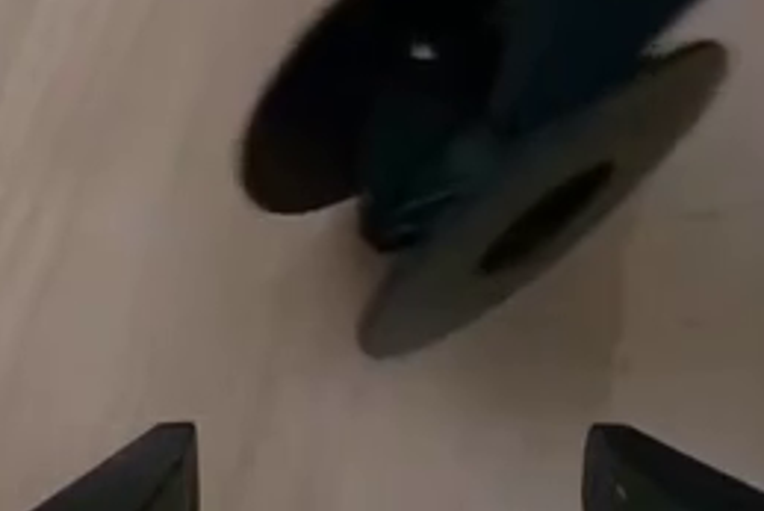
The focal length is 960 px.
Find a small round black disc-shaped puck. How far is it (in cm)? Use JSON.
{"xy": [582, 160], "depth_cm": 13.5}
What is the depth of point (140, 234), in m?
0.181
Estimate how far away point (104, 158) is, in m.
0.187
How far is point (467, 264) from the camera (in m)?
0.145
